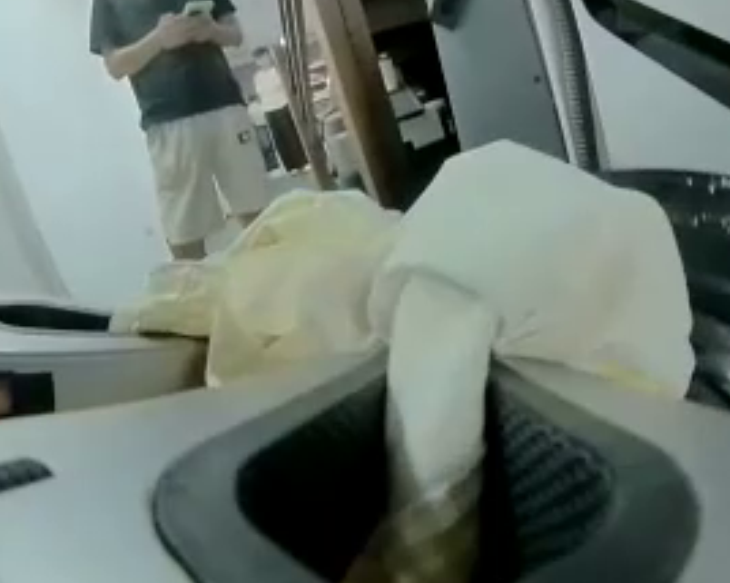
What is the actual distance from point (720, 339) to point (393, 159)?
1.269m

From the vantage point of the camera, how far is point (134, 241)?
2362 mm

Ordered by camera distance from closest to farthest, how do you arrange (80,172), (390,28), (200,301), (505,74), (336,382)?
1. (336,382)
2. (200,301)
3. (505,74)
4. (390,28)
5. (80,172)

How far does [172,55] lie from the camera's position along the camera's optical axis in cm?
111.8

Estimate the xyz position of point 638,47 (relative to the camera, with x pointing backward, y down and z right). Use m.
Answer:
(-0.351, -0.268, 0.320)

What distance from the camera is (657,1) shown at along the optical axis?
0.305 m

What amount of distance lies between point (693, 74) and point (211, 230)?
1.364 metres

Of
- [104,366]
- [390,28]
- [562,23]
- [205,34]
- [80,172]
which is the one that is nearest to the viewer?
[104,366]

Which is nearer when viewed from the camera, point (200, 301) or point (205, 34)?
point (200, 301)

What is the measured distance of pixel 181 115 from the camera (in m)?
1.194

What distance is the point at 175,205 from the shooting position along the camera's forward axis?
1.274 meters

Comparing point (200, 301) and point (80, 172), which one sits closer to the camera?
point (200, 301)

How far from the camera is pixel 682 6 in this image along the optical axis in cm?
28.9

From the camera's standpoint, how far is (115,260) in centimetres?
208.5

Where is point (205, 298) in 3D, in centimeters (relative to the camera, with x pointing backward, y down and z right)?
(-15.8, 0.4, -6.1)

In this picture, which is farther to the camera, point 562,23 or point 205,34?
point 205,34

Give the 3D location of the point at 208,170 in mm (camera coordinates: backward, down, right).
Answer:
(-1281, -373, -522)

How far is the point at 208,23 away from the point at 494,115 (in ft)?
3.197

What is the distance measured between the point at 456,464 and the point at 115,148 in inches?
115.81

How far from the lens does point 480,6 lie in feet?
1.656

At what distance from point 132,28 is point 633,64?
1.433 metres

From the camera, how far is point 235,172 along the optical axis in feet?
4.382

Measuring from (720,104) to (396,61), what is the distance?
163.4 centimetres
